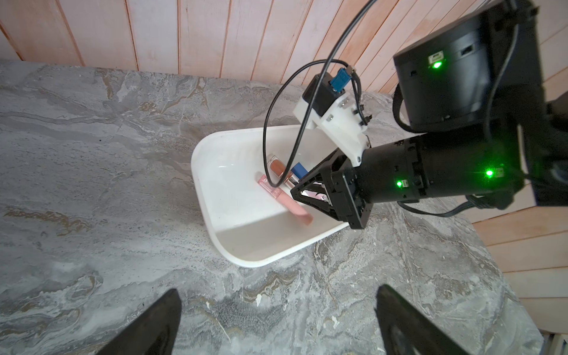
The distance separating the slim pink lipstick seen at 277,195 from the fingertips is 20.1 cm.
The storage box seen at 197,172 is located 16.9 cm from the end effector's fingertips.
